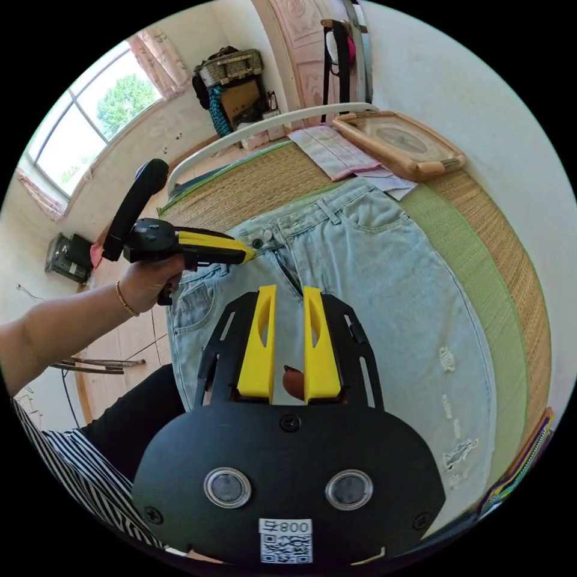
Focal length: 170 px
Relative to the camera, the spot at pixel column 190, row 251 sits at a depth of 0.172 m.
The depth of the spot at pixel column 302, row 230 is 0.276 m.
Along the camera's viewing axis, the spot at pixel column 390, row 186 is 0.283 m out.
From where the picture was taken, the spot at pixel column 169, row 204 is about 0.373 m away.
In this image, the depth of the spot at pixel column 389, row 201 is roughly 0.262 m.
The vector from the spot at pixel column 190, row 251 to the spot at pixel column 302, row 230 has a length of 0.181 m.
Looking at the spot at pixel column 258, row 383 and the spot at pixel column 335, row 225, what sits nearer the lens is the spot at pixel column 258, row 383.
